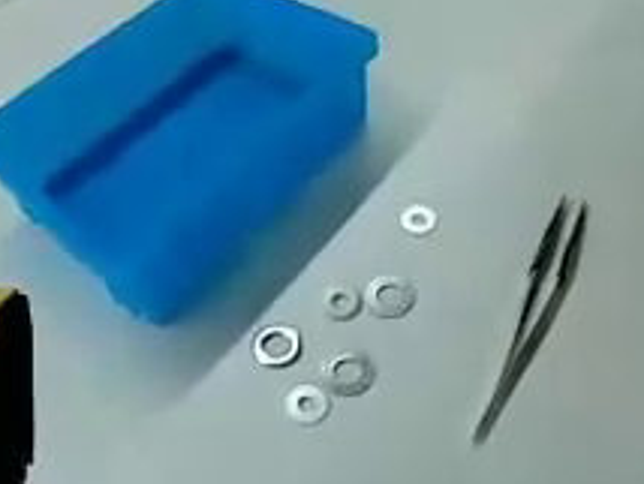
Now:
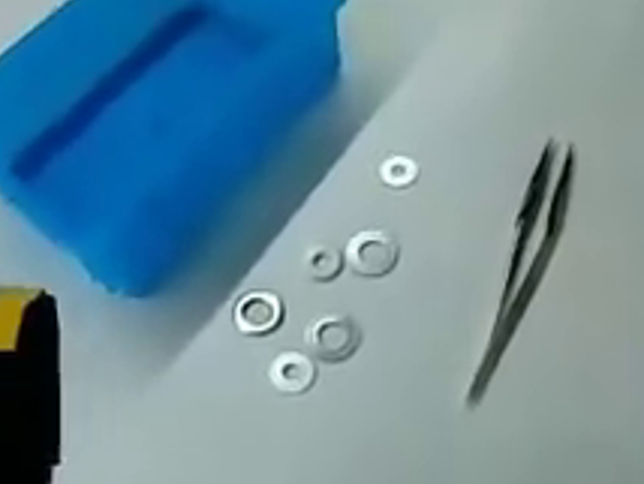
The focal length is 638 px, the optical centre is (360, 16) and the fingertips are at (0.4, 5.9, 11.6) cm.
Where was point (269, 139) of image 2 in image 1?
[294, 182]
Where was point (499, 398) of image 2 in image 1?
[507, 436]
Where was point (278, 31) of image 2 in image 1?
[308, 78]
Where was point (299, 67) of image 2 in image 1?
[327, 115]
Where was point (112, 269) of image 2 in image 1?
[137, 295]
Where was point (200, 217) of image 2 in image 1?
[224, 252]
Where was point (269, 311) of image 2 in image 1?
[287, 344]
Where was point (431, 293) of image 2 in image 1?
[445, 335]
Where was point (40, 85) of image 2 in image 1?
[76, 113]
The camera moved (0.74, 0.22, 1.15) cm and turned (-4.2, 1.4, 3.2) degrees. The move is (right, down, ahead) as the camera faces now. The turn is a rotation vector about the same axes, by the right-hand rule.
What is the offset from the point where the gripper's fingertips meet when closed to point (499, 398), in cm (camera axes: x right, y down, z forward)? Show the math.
Same point in image 1: (507, 436)
Lens distortion: too large to triangulate
Depth by eye ≈ 18.8 cm
Right of the camera ≈ 4.8 cm
Down from the camera ≈ 13.2 cm
From the fingertips = (right, down, depth) − fingertips = (4.8, 13.2, 18.8) − (0.4, 5.9, 11.6) = (4.4, 7.3, 7.2) cm
If I closed now, would that point be between the fingertips? no
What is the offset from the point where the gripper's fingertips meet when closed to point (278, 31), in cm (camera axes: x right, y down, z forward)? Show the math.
Same point in image 1: (308, 78)
Lens distortion: small
Corrected for the turn = (308, 78) rotated by (4.2, -1.4, -3.2) degrees = (295, 34)
Shift in x = 295 − 278 = 17 px
Pixels from centre = 295 − 360 = -65 px
Depth = (focal length × move right − pixels from centre × move ahead) ÷ shift = (638 × 0.74 − (-65) × 1.15) ÷ 17 = (472.12 − (-74.75)) ÷ 17 = 546.87 ÷ 17 = 32.2 cm
Right of the camera = (x − centre x) × depth ÷ focal length = (278 − 360) × 32.2 ÷ 638 = -4.1 cm
Down from the camera = (y − centre y) × depth ÷ focal length = (31 − 16) × 32.2 ÷ 638 = 0.8 cm
From the fingertips = (right, down, depth) − fingertips = (-4.1, 0.8, 32.2) − (0.4, 5.9, 11.6) = (-4.5, -5.1, 20.6) cm
If I closed now, would that point be between the fingertips? no
